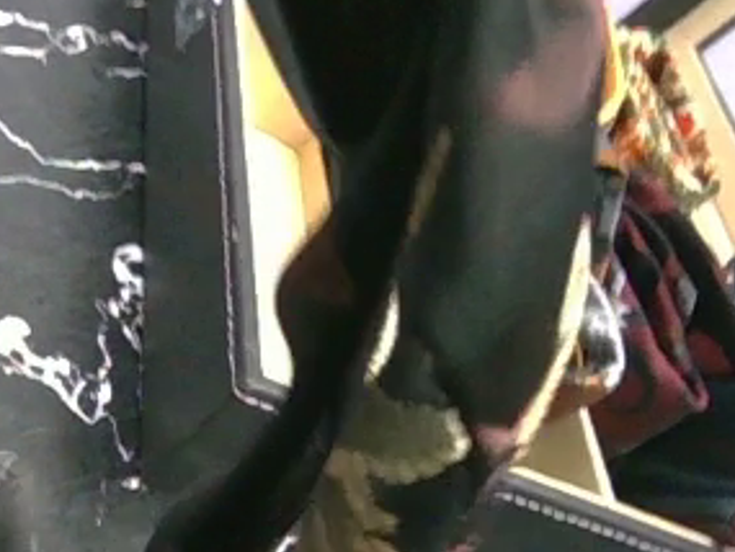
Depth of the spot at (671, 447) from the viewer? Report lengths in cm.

35.4 centimetres

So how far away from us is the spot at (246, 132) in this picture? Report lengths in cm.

31.2 centimetres

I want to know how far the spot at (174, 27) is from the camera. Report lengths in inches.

15.0 inches

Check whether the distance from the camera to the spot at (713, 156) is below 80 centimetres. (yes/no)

yes

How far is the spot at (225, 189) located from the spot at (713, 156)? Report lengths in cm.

30.1 centimetres

